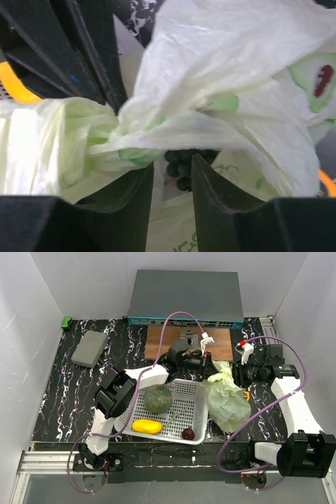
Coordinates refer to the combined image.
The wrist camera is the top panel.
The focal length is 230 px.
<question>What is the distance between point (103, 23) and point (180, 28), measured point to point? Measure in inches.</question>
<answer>1.5 inches</answer>
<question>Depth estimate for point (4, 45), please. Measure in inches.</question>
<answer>4.4 inches</answer>
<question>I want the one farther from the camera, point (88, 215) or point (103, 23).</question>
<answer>point (103, 23)</answer>
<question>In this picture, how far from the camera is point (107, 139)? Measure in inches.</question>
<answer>4.0 inches</answer>
